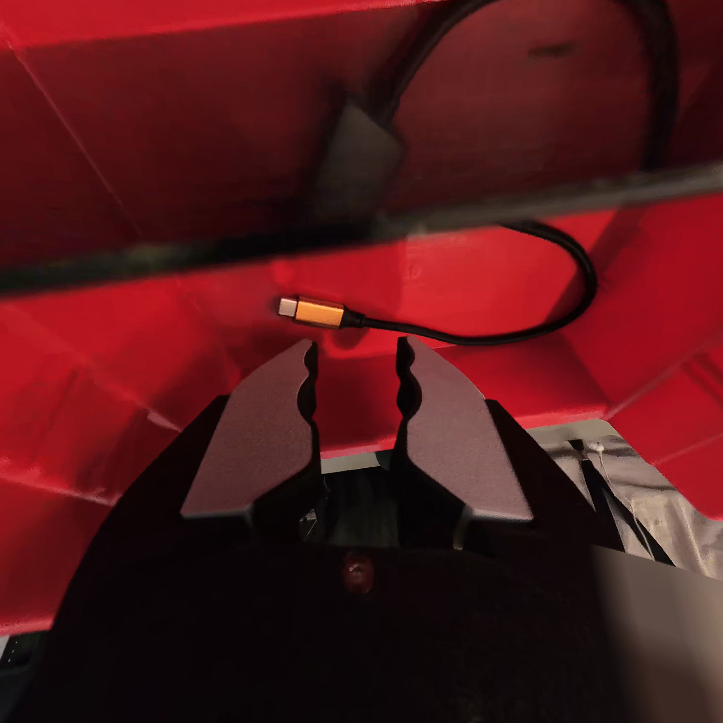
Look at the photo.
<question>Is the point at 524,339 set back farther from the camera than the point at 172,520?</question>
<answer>Yep.</answer>
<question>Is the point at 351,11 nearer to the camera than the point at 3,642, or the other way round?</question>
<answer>point at 351,11</answer>
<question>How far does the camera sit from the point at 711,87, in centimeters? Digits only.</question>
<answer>8.8</answer>
